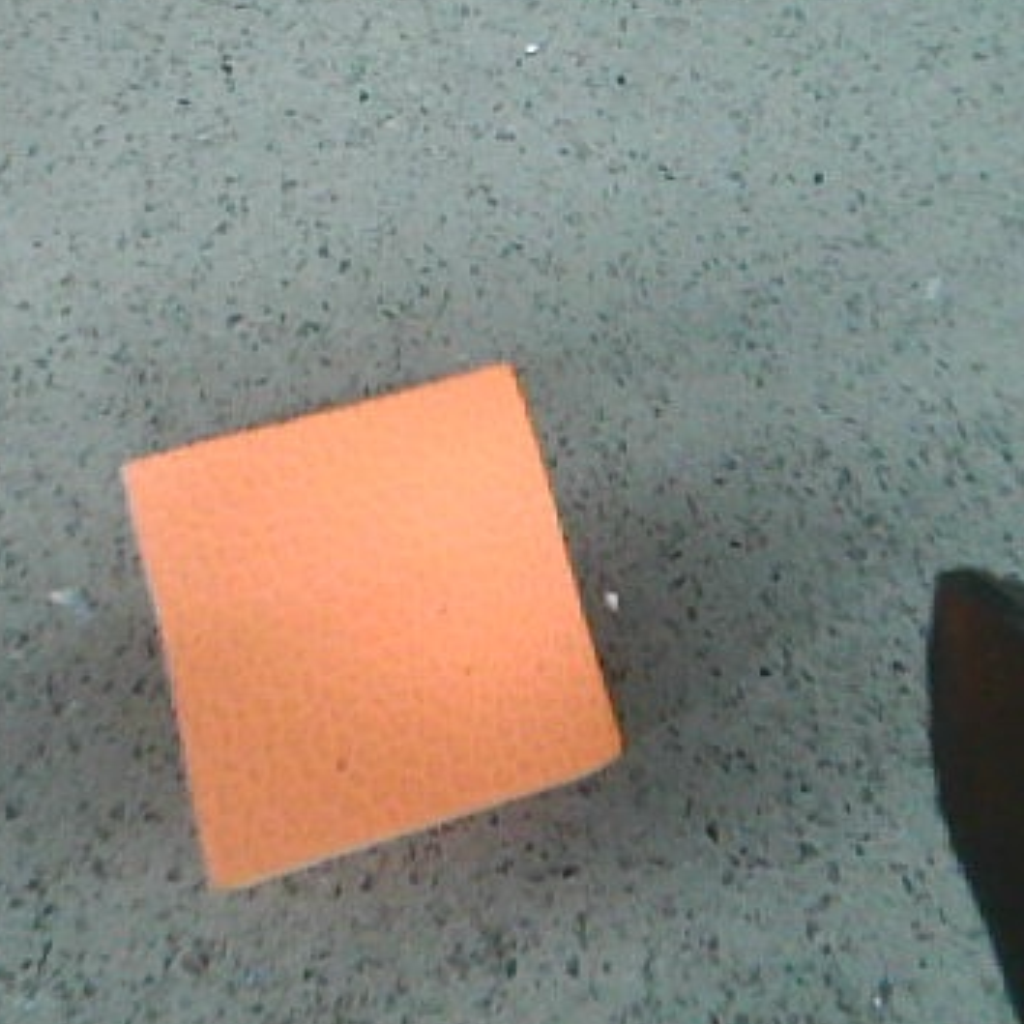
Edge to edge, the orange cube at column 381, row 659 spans 0.057 meters.
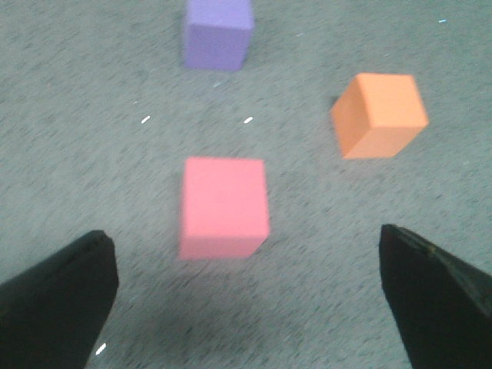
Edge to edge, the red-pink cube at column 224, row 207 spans 0.062 meters.
